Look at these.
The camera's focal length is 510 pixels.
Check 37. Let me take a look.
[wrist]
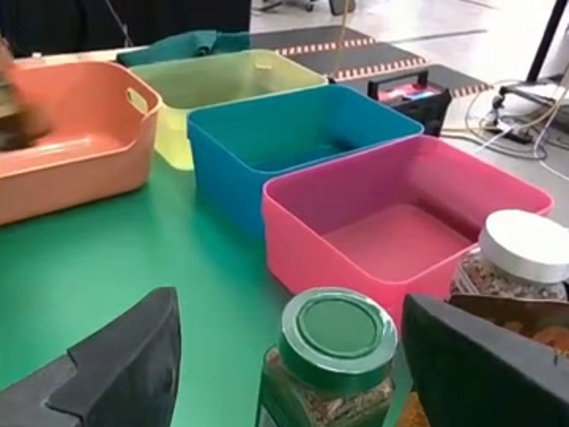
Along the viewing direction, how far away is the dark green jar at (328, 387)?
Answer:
7 inches
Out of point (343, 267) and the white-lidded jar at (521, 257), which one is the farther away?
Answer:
point (343, 267)
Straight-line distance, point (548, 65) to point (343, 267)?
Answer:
143 inches
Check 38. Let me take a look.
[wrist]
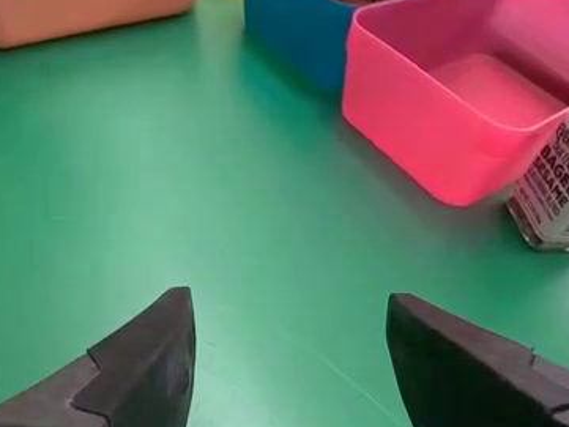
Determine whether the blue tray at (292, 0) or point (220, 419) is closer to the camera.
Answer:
point (220, 419)
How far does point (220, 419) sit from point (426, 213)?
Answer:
7 inches
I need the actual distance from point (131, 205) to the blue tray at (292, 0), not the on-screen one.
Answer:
7 inches
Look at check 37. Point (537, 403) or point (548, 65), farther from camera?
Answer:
point (548, 65)
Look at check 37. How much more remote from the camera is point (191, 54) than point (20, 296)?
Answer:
10 inches
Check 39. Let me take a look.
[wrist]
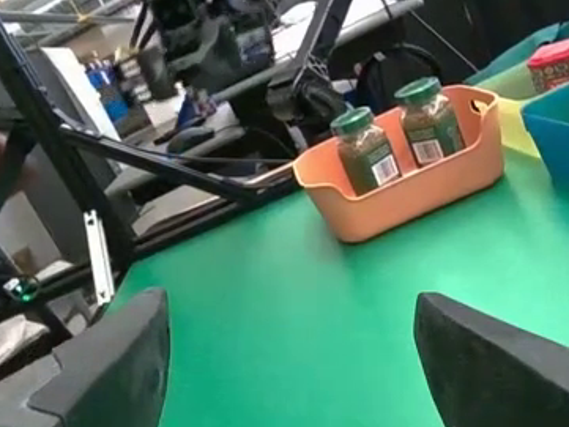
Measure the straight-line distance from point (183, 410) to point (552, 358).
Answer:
15 inches
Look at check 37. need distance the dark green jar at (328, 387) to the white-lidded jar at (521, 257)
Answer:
5 inches
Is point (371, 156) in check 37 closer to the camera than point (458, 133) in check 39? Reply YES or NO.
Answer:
YES
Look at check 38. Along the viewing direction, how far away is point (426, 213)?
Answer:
12 inches
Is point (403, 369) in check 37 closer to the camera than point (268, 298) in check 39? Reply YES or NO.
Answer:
YES
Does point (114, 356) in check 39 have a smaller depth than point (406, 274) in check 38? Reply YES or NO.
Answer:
YES
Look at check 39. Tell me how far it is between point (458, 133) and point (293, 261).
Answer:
9 inches
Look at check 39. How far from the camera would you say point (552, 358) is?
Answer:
3 inches
